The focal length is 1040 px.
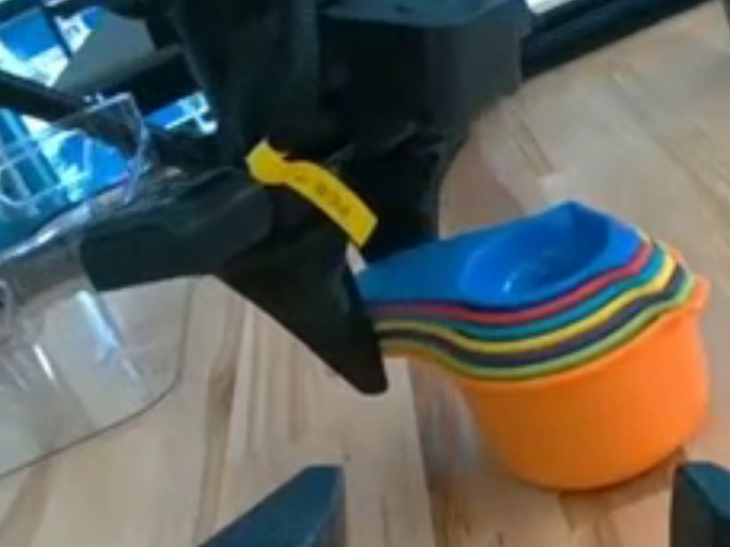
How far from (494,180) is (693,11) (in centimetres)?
22.9

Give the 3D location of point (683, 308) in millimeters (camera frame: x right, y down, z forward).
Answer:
(98, 11, 314)

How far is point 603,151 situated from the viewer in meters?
0.567

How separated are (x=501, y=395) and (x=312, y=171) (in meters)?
0.092

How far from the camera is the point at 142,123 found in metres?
0.694

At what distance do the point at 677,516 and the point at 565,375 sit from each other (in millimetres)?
207

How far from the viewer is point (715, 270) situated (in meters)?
0.419

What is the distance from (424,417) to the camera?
41.6 cm

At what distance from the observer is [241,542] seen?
3.34 inches

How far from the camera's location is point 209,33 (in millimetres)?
326

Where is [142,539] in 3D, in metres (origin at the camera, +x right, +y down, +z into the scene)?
(-0.091, 0.110, 0.429)

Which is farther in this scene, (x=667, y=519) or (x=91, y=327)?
(x=91, y=327)

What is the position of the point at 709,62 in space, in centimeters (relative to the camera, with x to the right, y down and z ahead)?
(20.6, -12.6, 61.6)

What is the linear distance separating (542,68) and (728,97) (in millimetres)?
195

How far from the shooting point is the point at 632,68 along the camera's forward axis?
661mm

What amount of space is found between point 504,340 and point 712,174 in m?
0.224

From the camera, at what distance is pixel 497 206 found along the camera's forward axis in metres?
0.565

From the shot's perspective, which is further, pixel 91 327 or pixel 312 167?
pixel 91 327

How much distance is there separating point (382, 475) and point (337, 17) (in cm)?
17.2

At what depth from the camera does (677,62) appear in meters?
0.639
